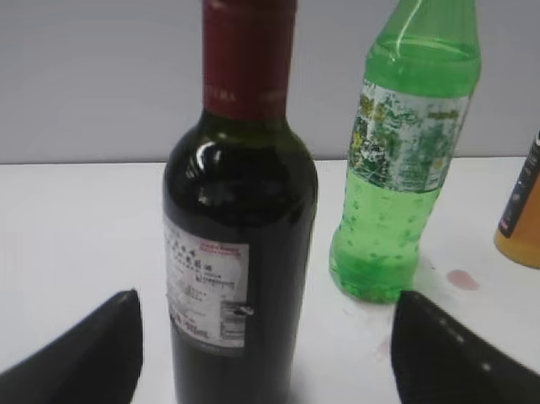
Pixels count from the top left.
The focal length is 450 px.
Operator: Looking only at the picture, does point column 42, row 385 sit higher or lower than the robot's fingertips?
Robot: lower
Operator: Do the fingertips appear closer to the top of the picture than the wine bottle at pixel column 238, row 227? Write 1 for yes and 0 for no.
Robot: 0
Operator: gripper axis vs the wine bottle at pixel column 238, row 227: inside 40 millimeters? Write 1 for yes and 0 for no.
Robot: 1
